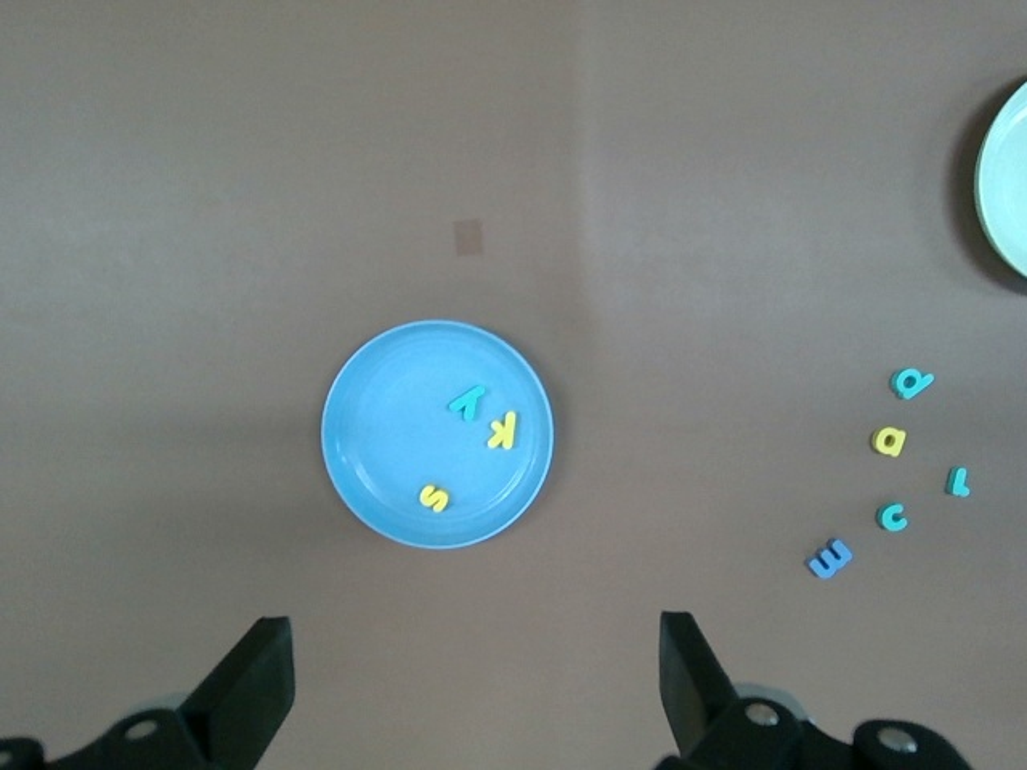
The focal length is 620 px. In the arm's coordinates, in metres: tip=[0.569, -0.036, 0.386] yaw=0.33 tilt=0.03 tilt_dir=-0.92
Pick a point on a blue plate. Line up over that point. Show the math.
Blue plate: at (429, 457)
Spot straight below the gripper: (502, 410)
Error right in the image ≈ -0.066 m
Error up in the image ≈ -0.042 m
Image right, in the arm's axes = (cos(yaw), sin(yaw)) = (cos(0.33), sin(0.33)) = (0.946, 0.324)
Image up, in the arm's axes = (-sin(yaw), cos(yaw)) = (-0.324, 0.946)
Move = error right × image right + error up × image up = -0.066 × (0.946, 0.324) + (-0.042) × (-0.324, 0.946) = (-0.049, -0.061) m
New position = tip + move = (0.569, -0.036) + (-0.049, -0.061) = (0.520, -0.097) m
Distance to move = √((-0.049)² + (-0.061)²) = 0.078 m
Lined up already (within 0.02 m)? 0.078 ≥ 0.02, so no
